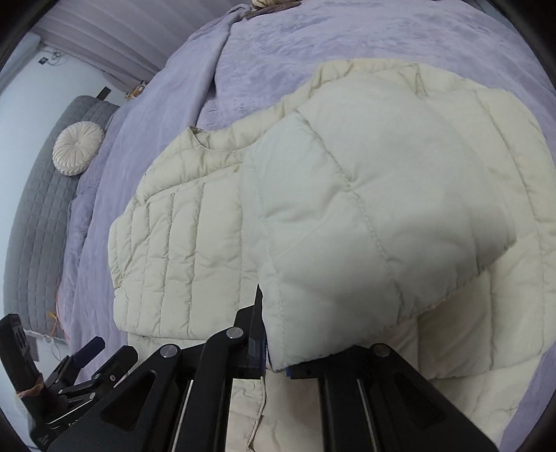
1. Range to the surface at [192, 403]? Tell me briefly.
Depth: 4.1 centimeters.
2. Range to the surface at [285, 150]? Tell me briefly.
Depth: 10.4 centimeters.
3. Range to the surface at [114, 239]? Tell me briefly.
Depth: 24.6 centimeters.
4. Range to the surface at [186, 168]? Tell me briefly.
Depth: 21.8 centimeters.
5. Range to the surface at [301, 164]? Tell me briefly.
Depth: 9.2 centimeters.
6. Range to the surface at [118, 293]? Tell me briefly.
Depth: 23.1 centimeters.
